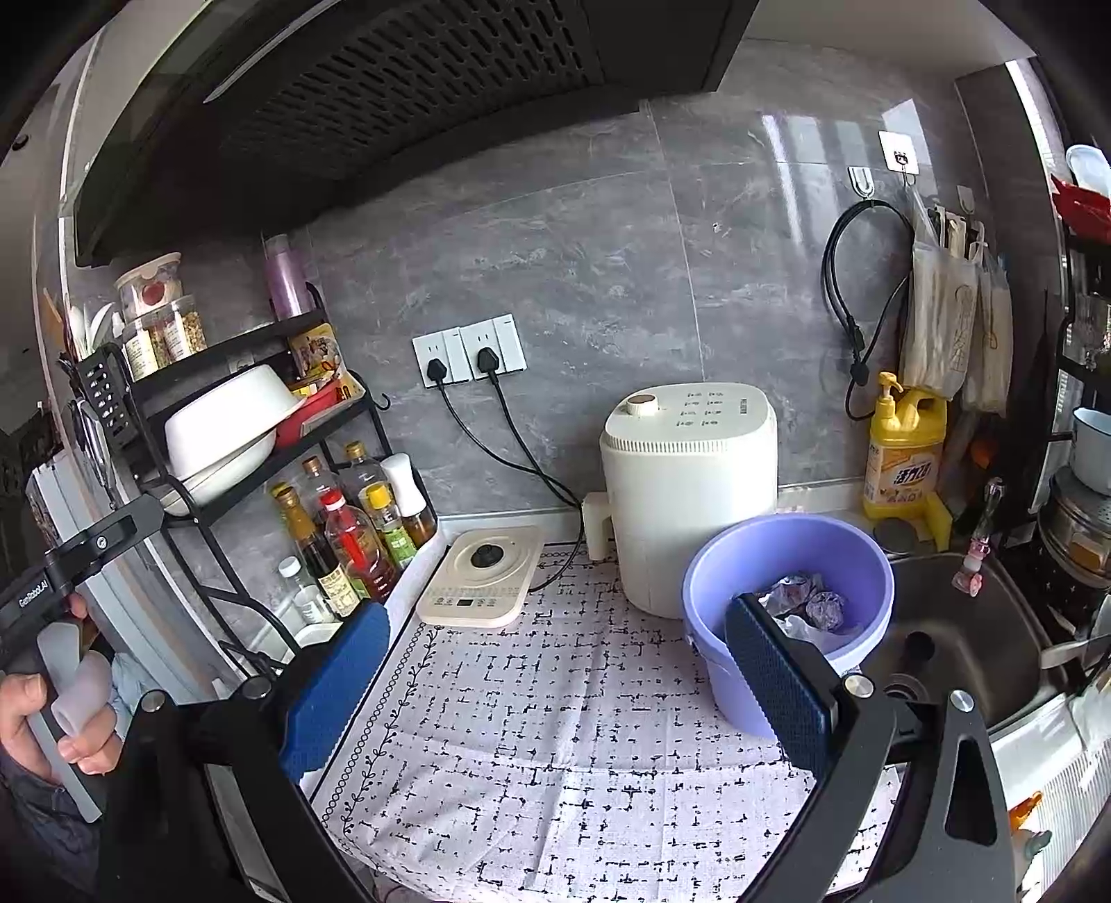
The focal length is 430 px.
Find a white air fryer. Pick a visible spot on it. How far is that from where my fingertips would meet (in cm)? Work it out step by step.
Where the fingertips would meet: at (559, 594), depth: about 12.9 cm
White air fryer: at (688, 456), depth: about 39.8 cm
Ahead = object depth - fingertip depth = 39.8 - 12.9 = 26.9 cm
Right of the fingertips: about 12.7 cm
Down from the fingertips: about -5.6 cm
Distance = sqrt(ahead^2 + right^2 + down^2) = sqrt(26.9^2 + 12.7^2 + (-5.6)^2) = 30.3 cm
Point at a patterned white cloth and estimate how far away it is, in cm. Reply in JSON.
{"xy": [561, 754], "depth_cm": 38.3}
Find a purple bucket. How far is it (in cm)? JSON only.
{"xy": [754, 553], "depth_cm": 40.7}
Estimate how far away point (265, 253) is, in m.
0.516
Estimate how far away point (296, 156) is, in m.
0.341
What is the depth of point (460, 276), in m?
0.576
